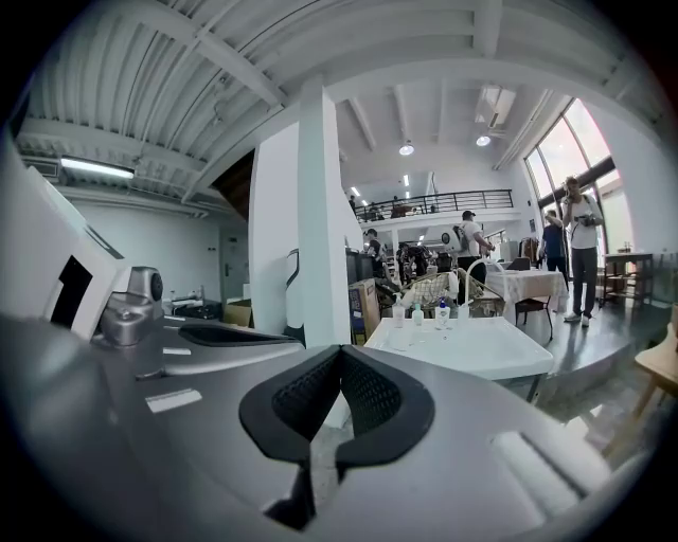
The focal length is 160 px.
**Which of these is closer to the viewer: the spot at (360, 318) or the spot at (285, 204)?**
spot at (360, 318)

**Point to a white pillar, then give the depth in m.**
(314, 245), 1.0 metres

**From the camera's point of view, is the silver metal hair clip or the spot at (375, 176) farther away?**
no silver metal hair clip visible

